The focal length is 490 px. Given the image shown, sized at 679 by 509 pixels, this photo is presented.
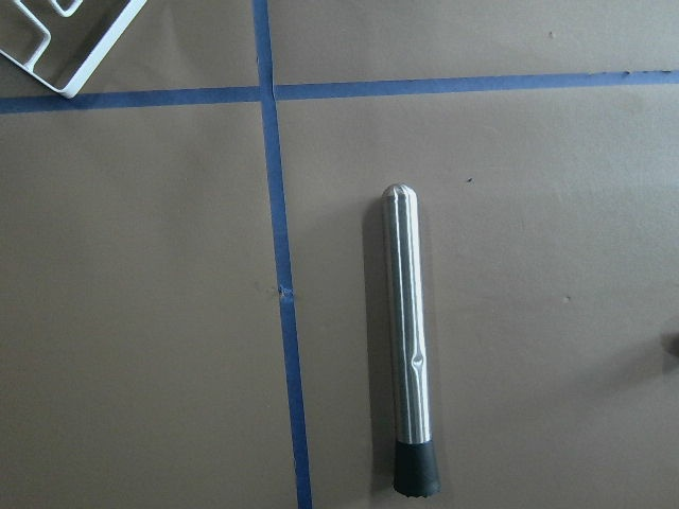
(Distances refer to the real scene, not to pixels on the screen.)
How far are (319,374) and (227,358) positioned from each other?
64 millimetres

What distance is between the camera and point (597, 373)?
1.218 feet

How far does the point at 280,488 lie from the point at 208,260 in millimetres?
165

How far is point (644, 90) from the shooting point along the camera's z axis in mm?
368

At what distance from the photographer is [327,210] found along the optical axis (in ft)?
1.108

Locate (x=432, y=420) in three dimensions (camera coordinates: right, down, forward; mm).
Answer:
(66, 118, 356)

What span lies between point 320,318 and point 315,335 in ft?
0.040

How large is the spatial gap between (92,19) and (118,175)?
0.098 m

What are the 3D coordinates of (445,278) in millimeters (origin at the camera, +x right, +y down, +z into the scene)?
(75, 15, 352)

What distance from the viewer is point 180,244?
0.324m

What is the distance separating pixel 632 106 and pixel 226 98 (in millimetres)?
296

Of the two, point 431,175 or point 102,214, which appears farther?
point 431,175

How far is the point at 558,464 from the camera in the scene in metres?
0.370

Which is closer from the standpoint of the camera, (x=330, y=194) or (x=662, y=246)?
(x=330, y=194)

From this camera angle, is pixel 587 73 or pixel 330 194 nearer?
pixel 330 194

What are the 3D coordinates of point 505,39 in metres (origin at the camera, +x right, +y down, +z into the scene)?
(0.118, -0.155, 0.351)

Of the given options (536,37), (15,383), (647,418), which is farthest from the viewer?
(647,418)

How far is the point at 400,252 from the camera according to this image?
0.331 meters

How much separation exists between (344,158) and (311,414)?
0.583 feet

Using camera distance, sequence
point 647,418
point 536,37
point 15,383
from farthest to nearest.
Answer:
point 647,418
point 536,37
point 15,383

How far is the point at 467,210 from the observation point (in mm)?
352

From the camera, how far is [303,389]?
0.340 meters

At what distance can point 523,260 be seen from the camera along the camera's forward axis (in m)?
0.359
